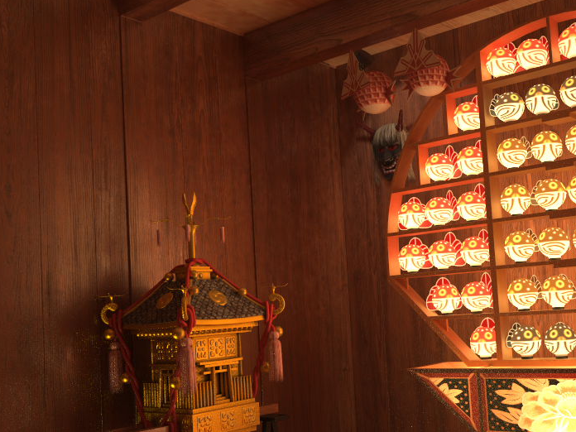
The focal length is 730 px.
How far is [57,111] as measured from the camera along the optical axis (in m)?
3.42

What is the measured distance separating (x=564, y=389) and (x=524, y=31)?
5.42ft

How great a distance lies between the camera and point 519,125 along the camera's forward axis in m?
3.32

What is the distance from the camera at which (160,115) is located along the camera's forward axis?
12.6ft

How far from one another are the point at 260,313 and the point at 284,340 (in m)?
0.92

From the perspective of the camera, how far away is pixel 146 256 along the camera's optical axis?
364cm

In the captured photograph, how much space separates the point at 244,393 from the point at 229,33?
80.6 inches

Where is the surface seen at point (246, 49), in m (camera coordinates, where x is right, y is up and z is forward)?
(-0.23, 0.95, 4.30)

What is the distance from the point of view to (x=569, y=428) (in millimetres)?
2892

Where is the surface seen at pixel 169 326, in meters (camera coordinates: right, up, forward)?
(-0.49, -0.47, 3.14)

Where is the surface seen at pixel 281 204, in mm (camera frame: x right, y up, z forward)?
(-33, 65, 4374)

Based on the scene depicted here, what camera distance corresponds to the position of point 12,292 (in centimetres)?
316

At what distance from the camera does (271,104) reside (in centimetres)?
443

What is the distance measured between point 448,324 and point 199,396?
1671 millimetres

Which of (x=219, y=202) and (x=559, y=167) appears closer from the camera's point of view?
(x=559, y=167)

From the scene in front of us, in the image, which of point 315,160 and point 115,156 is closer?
point 115,156

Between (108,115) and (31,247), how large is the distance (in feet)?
2.44

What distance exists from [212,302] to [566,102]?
180 cm

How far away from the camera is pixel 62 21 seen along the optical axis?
3.51 meters

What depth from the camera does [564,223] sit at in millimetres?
3733

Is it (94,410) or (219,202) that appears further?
(219,202)

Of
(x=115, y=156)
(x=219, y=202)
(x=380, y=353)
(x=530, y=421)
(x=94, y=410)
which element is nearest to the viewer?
(x=530, y=421)

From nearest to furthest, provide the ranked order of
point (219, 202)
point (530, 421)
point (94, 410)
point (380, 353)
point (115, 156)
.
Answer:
1. point (530, 421)
2. point (94, 410)
3. point (115, 156)
4. point (219, 202)
5. point (380, 353)
